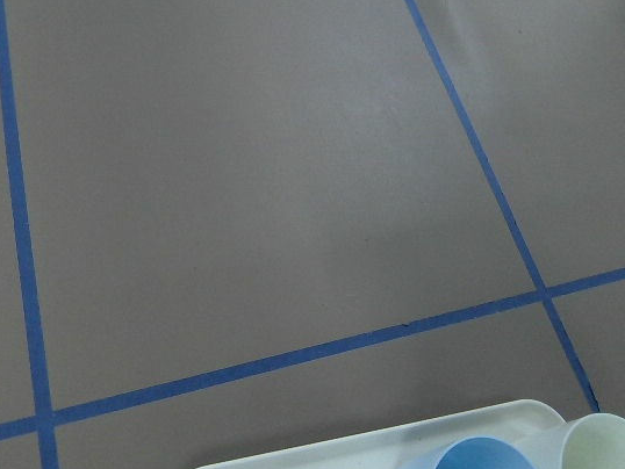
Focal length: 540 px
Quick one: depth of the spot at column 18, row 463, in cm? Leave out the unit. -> 32.6
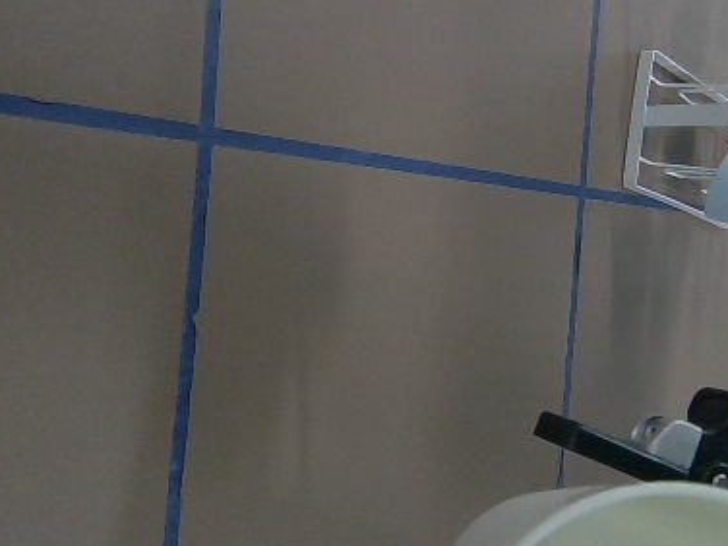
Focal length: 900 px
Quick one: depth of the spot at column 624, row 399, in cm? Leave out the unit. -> 85.6
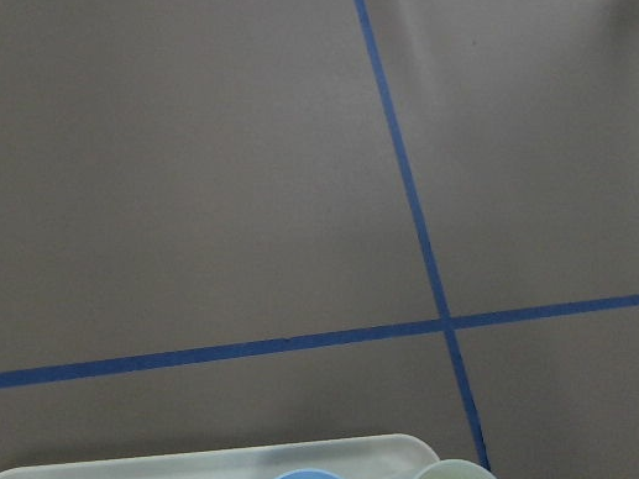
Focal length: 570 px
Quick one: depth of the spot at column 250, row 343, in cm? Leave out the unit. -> 40.8
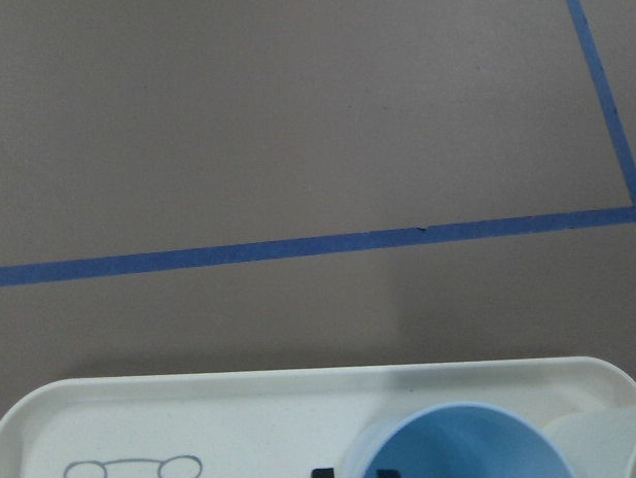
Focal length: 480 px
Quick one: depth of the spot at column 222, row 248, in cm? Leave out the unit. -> 25.0
